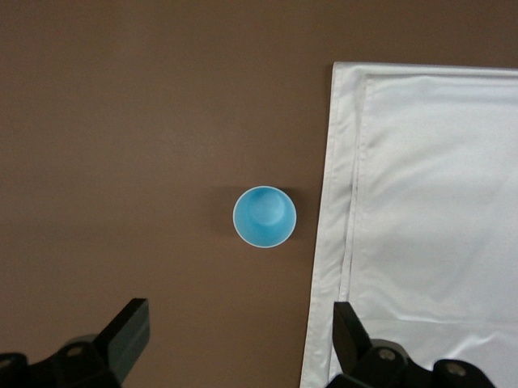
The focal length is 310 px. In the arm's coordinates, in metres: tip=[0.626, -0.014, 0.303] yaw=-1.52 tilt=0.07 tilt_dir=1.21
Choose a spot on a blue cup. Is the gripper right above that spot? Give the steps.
Blue cup: at (265, 213)
Going straight down, the gripper lands at: (267, 228)
Error right in the picture ≈ -0.003 m
Error up in the picture ≈ 0.019 m
Picture right, in the arm's axes = (cos(yaw), sin(yaw)) = (cos(-1.52), sin(-1.52)) = (0.051, -0.999)
Picture up, in the arm's axes = (-sin(yaw), cos(yaw)) = (0.999, 0.051)
Move = error right · picture right + error up · picture up = -0.003 · (0.051, -0.999) + 0.019 · (0.999, 0.051) = (0.019, 0.004) m
Target = tip + move = (0.626, -0.014) + (0.019, 0.004) = (0.645, -0.010) m
Distance to move = √(0.019² + 0.004²) = 0.019 m
Lined up (within 0.02 m)? 0.019 < 0.02, so yes
